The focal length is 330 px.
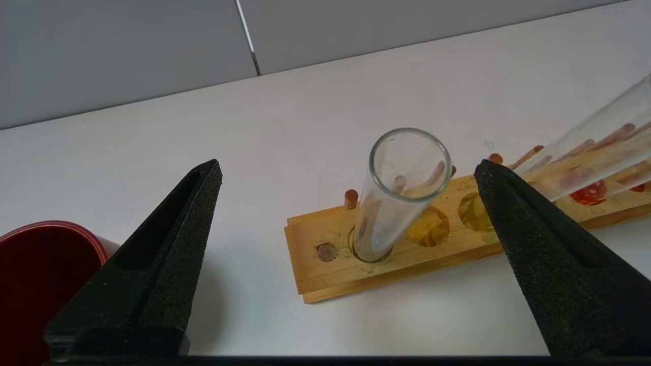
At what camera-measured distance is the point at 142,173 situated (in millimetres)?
293

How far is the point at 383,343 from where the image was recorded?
0.751ft

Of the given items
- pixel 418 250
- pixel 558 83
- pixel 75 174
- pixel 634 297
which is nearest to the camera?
pixel 634 297

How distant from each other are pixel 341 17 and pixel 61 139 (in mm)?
287

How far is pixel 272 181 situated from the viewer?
28.5cm

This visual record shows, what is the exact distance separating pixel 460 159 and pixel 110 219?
1.001ft

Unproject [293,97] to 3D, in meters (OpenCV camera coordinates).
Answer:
(-0.028, -0.081, 0.321)

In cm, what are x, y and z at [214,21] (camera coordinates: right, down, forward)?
(-8.7, -12.9, 26.4)

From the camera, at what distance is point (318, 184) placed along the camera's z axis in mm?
282

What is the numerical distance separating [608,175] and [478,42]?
289mm

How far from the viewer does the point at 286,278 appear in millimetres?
250

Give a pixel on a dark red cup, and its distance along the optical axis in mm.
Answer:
(41, 284), 202 mm

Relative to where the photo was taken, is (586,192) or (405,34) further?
(405,34)

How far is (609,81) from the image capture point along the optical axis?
1.037 feet

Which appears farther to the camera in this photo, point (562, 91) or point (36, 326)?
point (562, 91)

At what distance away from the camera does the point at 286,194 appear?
27.9 centimetres

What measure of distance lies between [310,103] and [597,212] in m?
0.232

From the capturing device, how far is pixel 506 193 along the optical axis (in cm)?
10.3
